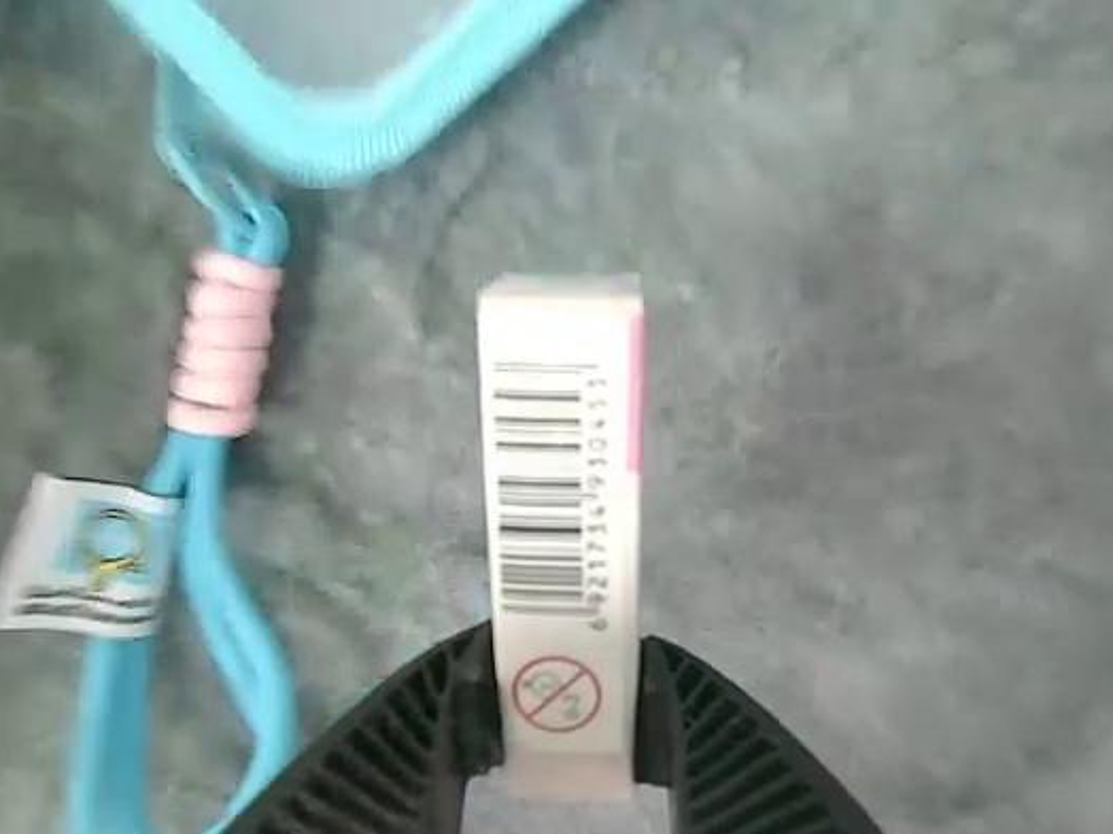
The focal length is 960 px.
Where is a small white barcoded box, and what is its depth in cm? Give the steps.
Pixel: (557, 425)
Edges: (487, 536), (640, 536)
Size in pixels = 640 - 487 = 153 px
Physical size ≈ 1.8 cm
Depth = focal length × physical size / size in pixels = 960 × 1.8 / 153 = 11.3 cm
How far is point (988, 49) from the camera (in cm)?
18.3
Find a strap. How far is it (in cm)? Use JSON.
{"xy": [117, 733], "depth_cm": 19.5}
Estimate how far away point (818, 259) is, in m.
0.188
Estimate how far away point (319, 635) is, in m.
0.197
